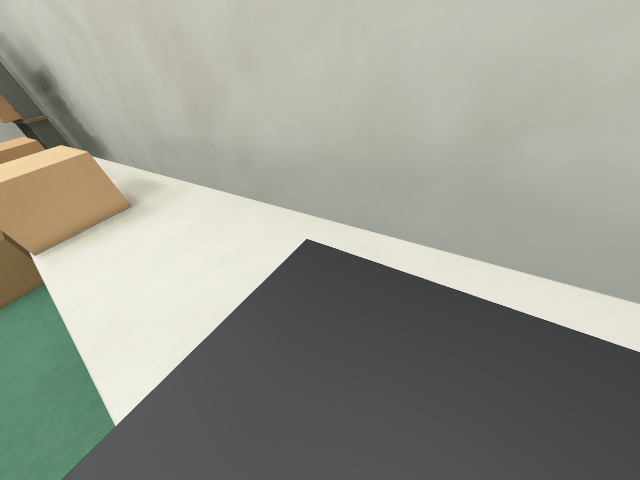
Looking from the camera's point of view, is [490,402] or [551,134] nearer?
[490,402]

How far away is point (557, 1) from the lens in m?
0.361

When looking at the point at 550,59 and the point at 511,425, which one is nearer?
the point at 511,425

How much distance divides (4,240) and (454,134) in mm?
2773

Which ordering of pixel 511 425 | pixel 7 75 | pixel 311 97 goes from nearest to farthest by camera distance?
pixel 511 425 < pixel 311 97 < pixel 7 75

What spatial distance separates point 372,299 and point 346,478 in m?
0.099

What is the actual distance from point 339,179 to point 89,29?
1.497 metres

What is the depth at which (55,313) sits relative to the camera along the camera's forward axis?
161.0cm

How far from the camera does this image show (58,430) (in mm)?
1035

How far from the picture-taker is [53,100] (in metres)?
2.330

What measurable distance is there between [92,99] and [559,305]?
2.641 m

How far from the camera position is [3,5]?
162.0 cm

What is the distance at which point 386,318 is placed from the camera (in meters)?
0.165

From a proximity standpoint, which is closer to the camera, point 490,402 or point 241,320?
point 490,402

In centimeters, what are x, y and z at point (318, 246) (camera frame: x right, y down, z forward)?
(-0.1, 0.6, 23.6)

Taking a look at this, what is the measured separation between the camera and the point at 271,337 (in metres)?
0.169

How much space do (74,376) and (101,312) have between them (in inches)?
48.93

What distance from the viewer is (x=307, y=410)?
0.432 feet

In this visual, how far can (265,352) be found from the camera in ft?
0.530

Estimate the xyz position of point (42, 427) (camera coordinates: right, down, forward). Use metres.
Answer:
(-1.229, 0.830, 1.057)

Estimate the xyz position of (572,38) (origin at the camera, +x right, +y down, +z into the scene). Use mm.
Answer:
(394, -315, 373)

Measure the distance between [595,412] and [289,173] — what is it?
3.101 feet

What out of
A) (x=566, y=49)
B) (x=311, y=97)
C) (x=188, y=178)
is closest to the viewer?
(x=566, y=49)
